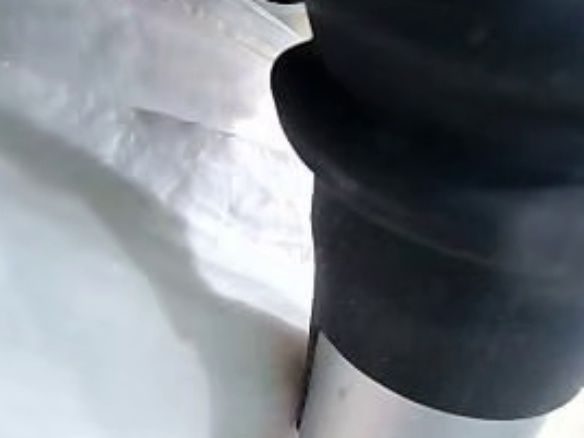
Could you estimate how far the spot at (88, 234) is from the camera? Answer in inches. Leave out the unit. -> 3.6
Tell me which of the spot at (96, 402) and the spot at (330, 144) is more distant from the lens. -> spot at (96, 402)
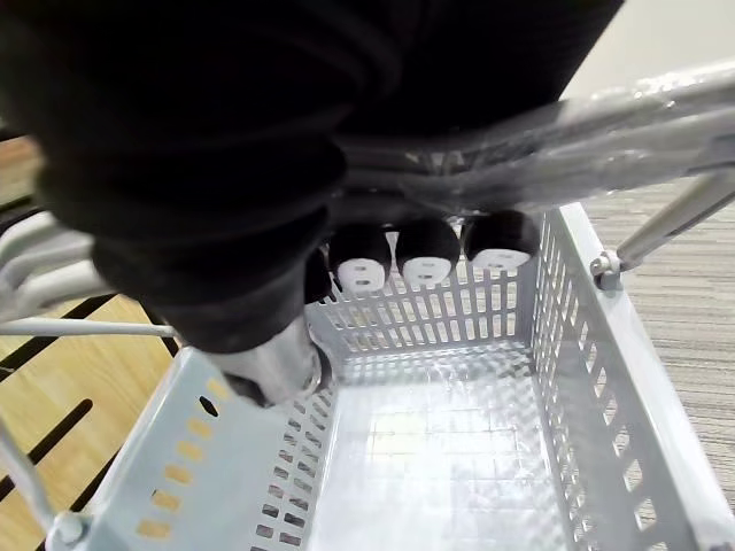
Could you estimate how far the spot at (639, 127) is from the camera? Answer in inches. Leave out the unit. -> 2.6
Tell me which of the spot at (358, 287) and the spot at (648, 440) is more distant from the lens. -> spot at (648, 440)
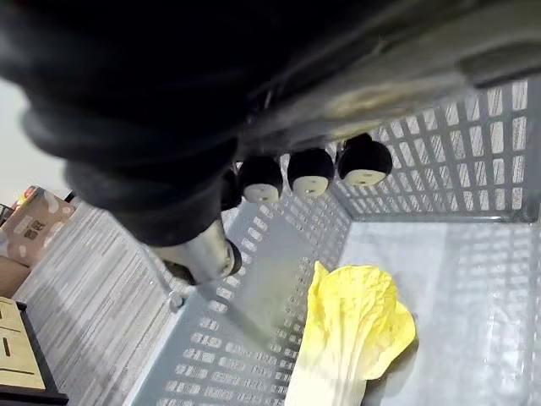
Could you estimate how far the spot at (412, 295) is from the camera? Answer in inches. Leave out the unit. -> 11.3
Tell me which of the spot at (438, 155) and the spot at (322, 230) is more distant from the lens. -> spot at (322, 230)
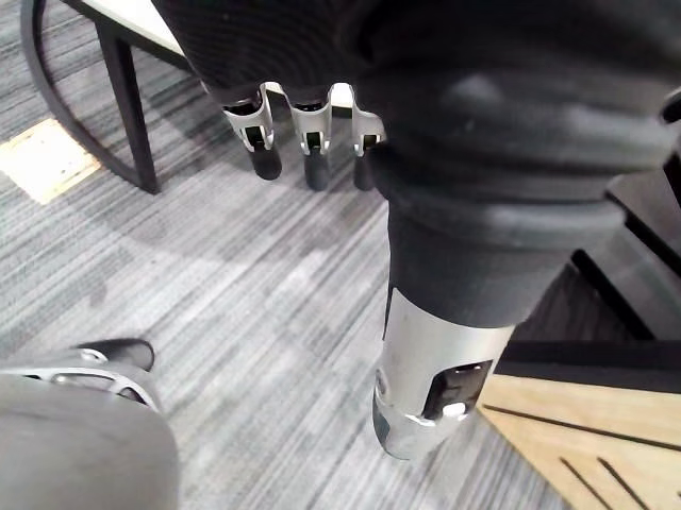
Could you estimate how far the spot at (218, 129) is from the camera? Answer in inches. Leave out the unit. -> 25.4
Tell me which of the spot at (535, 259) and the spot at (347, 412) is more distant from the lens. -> spot at (347, 412)
